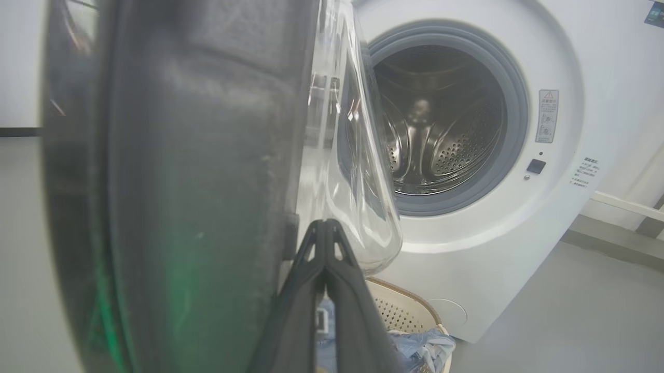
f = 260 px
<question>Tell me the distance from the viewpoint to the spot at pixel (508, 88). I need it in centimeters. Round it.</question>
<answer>38 centimeters</answer>
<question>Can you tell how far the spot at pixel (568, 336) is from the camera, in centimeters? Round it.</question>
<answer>66 centimeters</answer>
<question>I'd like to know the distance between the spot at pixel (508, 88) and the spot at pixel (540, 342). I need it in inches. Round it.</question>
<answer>26 inches</answer>
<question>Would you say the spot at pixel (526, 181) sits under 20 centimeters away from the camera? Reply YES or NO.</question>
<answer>NO</answer>
